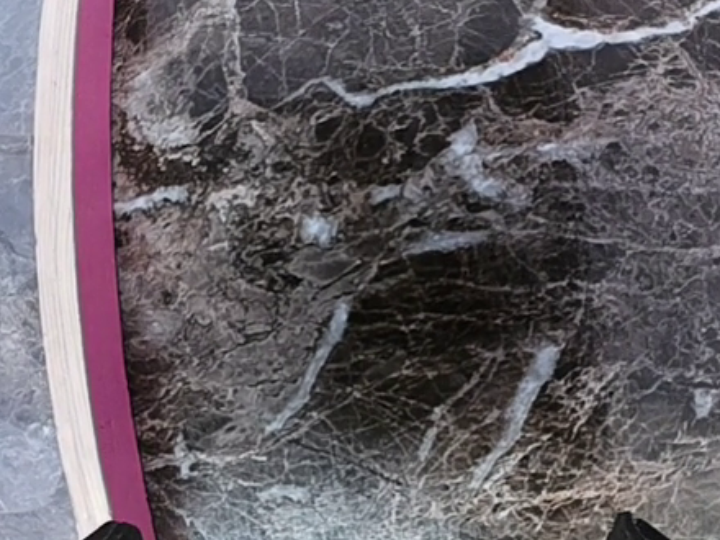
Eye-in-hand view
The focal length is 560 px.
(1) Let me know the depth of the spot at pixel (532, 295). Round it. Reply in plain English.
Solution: Close to 13 cm.
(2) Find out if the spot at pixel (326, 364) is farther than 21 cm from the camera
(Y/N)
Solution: N
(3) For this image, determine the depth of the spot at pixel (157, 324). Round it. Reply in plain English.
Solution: Its depth is about 15 cm.
